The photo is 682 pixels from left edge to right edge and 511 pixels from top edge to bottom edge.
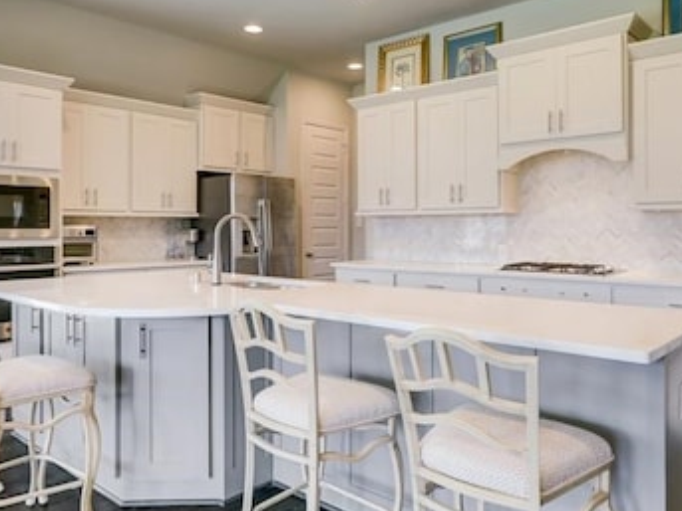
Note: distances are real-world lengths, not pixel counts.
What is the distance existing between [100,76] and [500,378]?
460 centimetres

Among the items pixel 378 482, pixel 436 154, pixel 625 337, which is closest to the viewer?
pixel 625 337

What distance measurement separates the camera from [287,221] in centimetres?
632

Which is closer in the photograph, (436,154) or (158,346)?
(158,346)

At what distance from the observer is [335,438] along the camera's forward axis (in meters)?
2.55

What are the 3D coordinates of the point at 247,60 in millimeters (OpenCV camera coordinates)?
(-1005, -2090, 6178)

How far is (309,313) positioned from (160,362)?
0.81 metres

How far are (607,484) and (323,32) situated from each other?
15.2 feet

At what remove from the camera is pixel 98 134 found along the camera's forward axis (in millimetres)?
5075

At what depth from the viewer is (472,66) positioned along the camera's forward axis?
4951 millimetres

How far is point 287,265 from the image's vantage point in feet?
20.5

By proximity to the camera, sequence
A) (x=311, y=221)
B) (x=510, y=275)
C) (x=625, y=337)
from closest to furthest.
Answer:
(x=625, y=337), (x=510, y=275), (x=311, y=221)

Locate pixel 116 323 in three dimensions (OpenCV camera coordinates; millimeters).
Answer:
(-1017, 300, 2660)

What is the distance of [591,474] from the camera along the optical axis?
1.67 metres

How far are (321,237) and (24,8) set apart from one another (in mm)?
3702

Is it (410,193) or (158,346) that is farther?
(410,193)

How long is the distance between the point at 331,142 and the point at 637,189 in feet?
12.5

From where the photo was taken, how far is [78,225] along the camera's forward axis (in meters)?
5.21

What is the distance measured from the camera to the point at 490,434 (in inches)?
67.2

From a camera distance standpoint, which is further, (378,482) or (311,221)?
(311,221)

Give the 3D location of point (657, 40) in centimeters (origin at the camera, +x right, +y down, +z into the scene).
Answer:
(201, -138, 376)

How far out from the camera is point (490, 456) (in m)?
1.62

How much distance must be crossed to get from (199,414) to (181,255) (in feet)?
11.7
